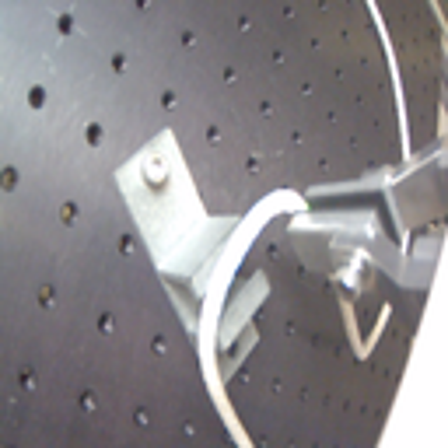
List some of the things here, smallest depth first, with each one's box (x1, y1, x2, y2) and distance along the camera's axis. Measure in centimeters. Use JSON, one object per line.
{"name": "silver screw", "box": [140, 154, 168, 189], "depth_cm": 14.3}
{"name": "metal bracket", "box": [116, 130, 270, 382], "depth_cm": 15.1}

